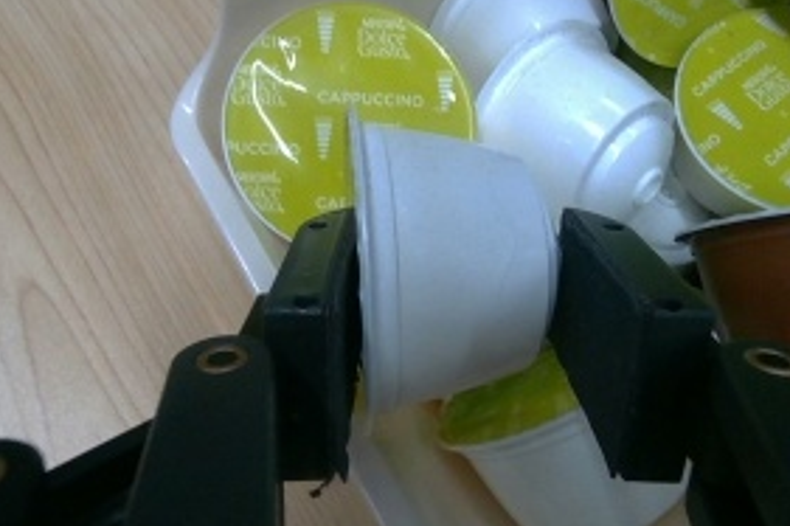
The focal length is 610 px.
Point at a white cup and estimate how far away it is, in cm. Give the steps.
Location: (454, 226)
Edges: (451, 140), (463, 390)
Apparent size = √((463 − 451)² + (390 − 140)²) = 250 px
Physical size ≈ 3.9 cm
Depth = focal length × physical size ÷ apparent size = 610 × 3.9 ÷ 250 = 9.5 cm
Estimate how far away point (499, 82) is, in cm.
13.7
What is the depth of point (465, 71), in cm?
15.2
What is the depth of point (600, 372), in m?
0.081
